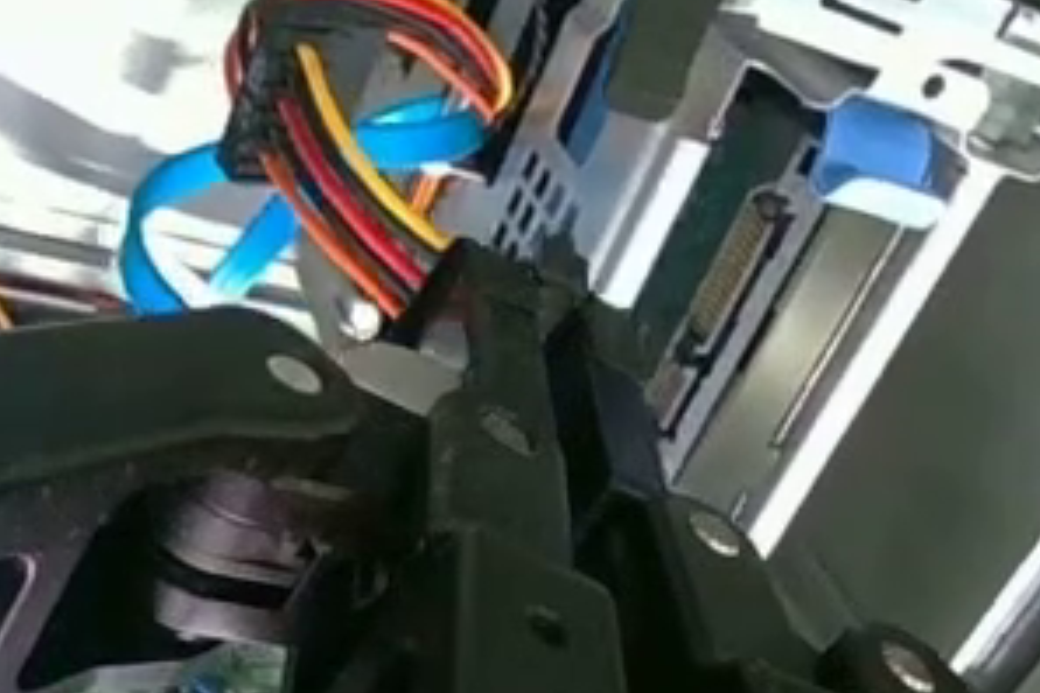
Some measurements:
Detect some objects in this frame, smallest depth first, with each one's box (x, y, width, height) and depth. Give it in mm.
green circuit board: [630, 77, 186, 273]; 183 mm
blue flat cable: [119, 98, 368, 217]; 222 mm

